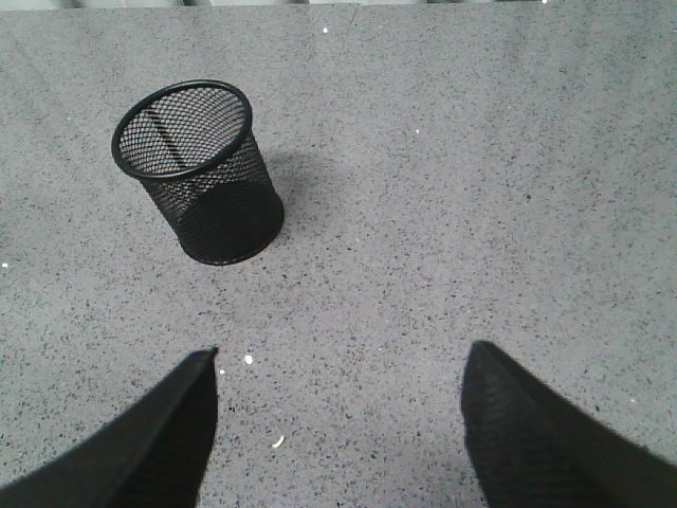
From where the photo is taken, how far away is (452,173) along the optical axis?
0.394 m

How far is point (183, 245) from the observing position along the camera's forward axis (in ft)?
1.230

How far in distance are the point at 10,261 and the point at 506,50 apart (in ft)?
1.485

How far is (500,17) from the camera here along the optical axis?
501 mm

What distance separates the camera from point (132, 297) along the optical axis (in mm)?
369

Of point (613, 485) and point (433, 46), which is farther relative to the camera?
point (433, 46)

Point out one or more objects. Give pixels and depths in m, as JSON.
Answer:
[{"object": "bucket", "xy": [201, 175], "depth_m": 0.303}]

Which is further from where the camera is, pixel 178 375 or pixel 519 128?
pixel 519 128

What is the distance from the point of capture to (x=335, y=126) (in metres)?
0.446

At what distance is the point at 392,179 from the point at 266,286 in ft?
0.420

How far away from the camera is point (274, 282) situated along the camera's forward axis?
35.9 centimetres

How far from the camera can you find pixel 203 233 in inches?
13.68

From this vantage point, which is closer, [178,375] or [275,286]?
[178,375]

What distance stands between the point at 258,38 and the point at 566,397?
447 mm

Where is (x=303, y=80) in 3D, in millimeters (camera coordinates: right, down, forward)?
(-37, -153, 491)

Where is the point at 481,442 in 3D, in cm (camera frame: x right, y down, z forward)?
(2.7, 3.9, 10.3)

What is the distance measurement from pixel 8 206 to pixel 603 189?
0.474m

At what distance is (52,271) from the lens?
395mm
